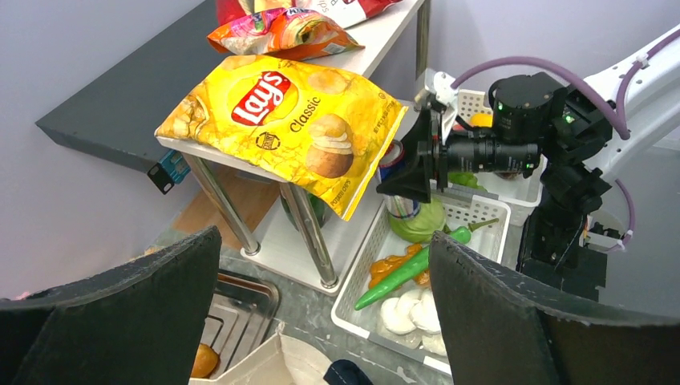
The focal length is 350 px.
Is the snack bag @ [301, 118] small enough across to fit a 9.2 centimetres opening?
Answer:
No.
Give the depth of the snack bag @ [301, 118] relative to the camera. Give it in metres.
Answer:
0.369 metres.
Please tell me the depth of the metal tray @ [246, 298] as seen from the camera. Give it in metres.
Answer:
0.636 metres.
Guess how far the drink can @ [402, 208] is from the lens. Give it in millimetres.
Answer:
577 millimetres.
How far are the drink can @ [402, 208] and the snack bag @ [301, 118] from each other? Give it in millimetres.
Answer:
275 millimetres.
